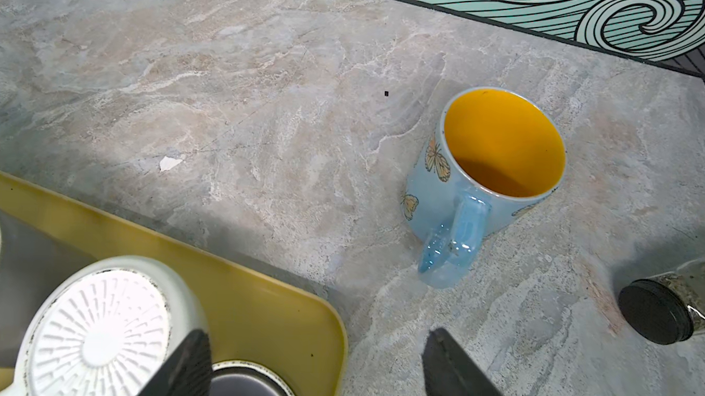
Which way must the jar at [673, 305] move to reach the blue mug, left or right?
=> Left
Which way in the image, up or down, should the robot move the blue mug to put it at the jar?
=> Down
